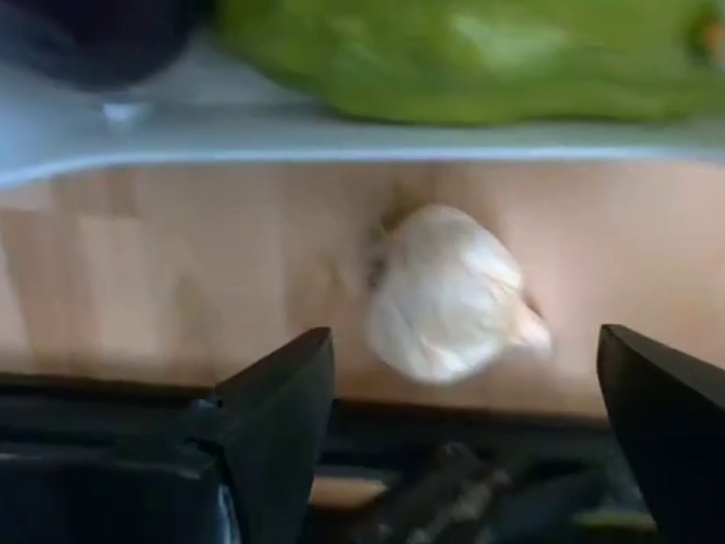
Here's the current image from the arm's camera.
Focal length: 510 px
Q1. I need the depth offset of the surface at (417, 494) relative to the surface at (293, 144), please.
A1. The surface at (417, 494) sits 40 mm further back.

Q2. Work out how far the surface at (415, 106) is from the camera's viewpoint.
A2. 98 mm from the camera.

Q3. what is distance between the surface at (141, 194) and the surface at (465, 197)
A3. About 99 mm.

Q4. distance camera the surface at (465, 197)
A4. Estimated at 150 mm.

